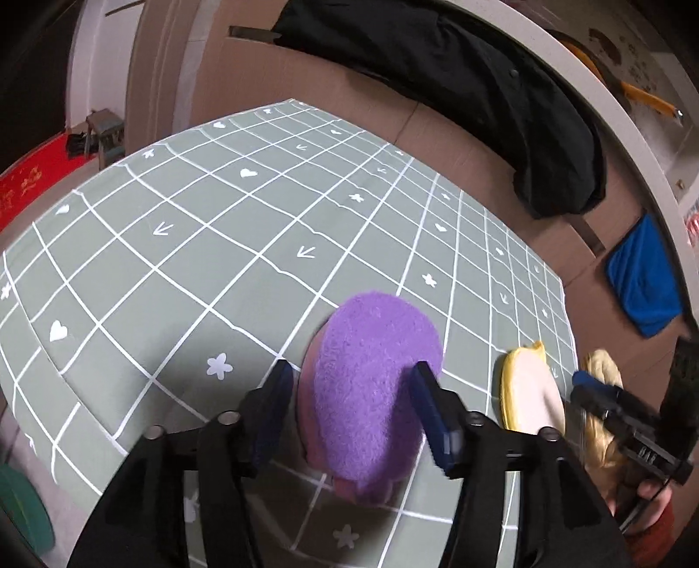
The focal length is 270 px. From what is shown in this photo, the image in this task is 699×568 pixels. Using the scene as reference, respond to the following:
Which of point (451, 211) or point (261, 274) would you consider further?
point (451, 211)

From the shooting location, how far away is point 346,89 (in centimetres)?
35.7

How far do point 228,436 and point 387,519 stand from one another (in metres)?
0.098

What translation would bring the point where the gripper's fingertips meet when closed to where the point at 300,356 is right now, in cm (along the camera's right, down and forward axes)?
(-2.6, -0.2, 0.8)

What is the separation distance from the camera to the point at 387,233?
0.768 ft

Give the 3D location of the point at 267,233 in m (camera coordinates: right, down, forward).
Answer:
(-0.058, -0.043, 0.178)

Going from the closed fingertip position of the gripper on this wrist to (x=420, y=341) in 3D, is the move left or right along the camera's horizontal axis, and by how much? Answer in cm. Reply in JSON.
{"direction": "right", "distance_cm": 3.7}

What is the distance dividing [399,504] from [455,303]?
0.164 metres

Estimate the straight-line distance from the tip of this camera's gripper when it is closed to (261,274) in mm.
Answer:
77

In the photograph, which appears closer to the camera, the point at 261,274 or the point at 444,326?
the point at 261,274

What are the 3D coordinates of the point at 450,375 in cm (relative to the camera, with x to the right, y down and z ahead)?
(6.9, 5.5, 17.2)

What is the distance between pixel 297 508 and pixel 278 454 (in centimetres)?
2.9

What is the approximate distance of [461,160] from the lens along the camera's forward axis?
1.227ft

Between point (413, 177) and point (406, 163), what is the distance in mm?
38

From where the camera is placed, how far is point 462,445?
6.8cm

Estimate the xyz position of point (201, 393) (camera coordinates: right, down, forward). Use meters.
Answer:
(-0.070, 0.046, 0.106)

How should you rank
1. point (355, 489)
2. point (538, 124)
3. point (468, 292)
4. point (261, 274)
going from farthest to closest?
1. point (538, 124)
2. point (468, 292)
3. point (261, 274)
4. point (355, 489)

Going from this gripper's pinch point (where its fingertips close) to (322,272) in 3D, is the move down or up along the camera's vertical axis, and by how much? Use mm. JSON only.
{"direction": "up", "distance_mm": 50}

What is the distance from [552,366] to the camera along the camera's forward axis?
0.776ft

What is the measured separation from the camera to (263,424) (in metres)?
0.074

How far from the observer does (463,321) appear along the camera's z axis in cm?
20.9

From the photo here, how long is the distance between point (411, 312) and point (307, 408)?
0.077m

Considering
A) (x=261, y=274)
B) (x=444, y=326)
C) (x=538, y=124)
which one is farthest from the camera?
(x=538, y=124)

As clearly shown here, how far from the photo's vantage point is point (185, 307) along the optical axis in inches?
4.94

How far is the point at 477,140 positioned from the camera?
34.1cm

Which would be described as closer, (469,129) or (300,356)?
(300,356)

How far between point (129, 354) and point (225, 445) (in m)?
0.084
